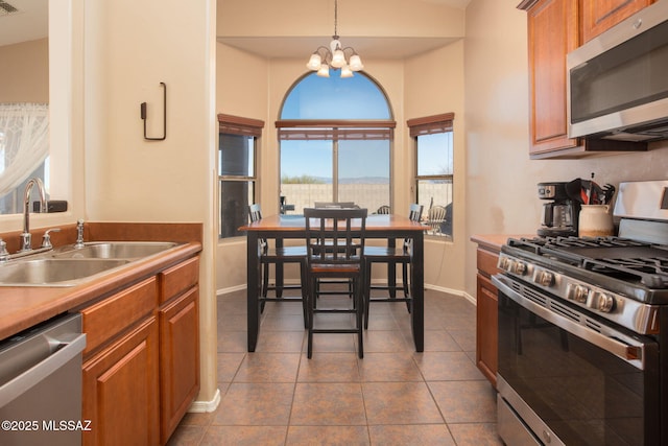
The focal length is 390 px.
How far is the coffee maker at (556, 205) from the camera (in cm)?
210.2
